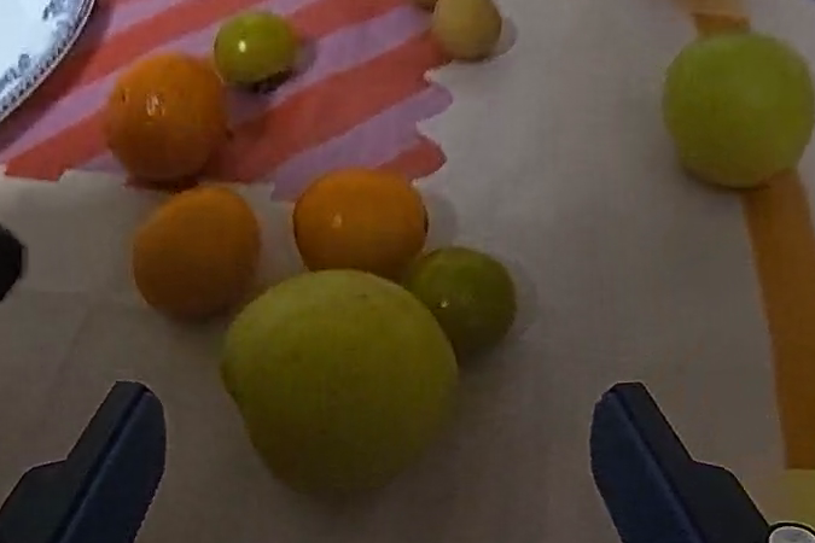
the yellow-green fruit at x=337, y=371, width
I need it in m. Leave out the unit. 0.045
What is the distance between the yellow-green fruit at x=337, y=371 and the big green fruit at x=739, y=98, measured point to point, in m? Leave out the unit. 0.139
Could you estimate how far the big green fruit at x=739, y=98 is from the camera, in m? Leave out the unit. 0.196
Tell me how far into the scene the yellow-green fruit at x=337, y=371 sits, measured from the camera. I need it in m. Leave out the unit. 0.141
